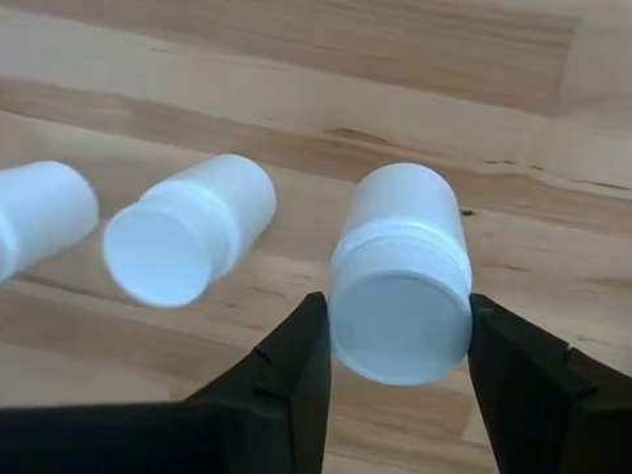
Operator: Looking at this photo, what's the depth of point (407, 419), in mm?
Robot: Approx. 234 millimeters
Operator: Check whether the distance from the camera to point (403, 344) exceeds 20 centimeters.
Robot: No
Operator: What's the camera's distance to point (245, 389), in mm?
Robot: Approx. 62 millimeters
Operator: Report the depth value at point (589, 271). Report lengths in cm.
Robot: Approx. 18.4 centimeters
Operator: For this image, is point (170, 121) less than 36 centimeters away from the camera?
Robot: Yes
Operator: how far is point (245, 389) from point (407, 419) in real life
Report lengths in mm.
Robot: Approx. 199 millimeters
